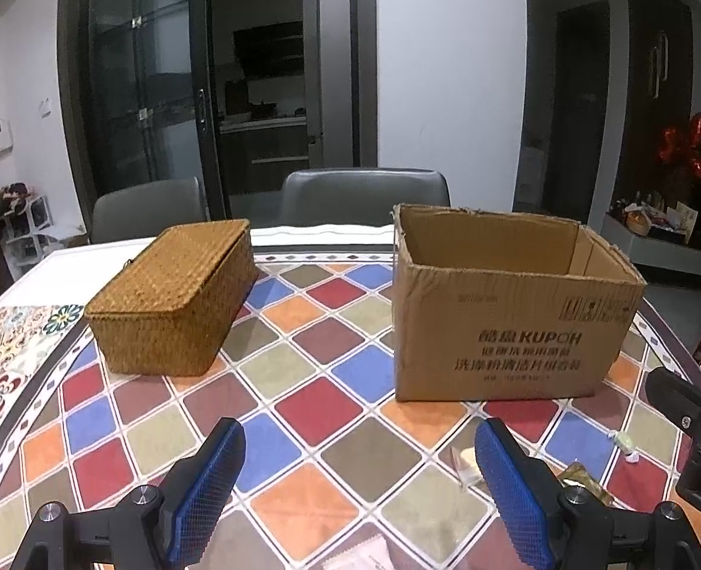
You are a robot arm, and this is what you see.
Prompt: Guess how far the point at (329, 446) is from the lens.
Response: 0.299 meters

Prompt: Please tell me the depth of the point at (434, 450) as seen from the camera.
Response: 0.289 meters

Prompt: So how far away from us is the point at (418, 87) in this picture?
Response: 1.237 meters

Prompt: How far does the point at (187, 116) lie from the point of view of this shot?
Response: 1.436 meters

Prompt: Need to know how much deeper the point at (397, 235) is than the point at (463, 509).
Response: 0.082 meters

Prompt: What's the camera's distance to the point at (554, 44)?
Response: 2.523 meters

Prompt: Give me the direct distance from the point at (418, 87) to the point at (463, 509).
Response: 1.387 meters

